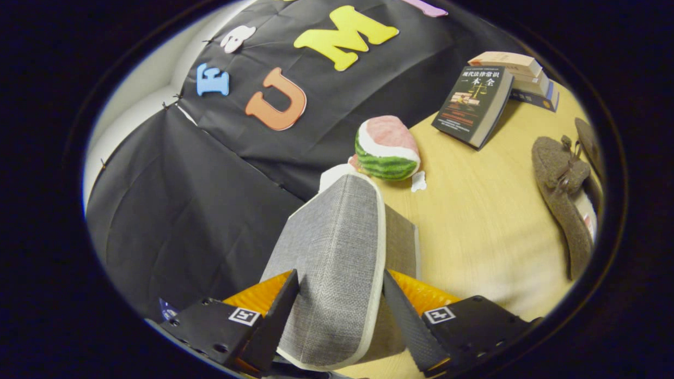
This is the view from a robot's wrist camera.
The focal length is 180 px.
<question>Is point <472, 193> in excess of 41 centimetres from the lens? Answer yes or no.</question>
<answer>No.</answer>
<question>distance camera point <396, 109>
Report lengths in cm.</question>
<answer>59.9</answer>
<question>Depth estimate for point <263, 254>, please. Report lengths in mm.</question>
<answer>866</answer>
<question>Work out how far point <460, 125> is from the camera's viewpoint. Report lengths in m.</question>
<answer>0.297</answer>
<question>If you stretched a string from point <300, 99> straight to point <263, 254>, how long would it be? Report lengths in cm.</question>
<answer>92.5</answer>
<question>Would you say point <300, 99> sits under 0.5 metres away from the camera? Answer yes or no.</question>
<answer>No.</answer>
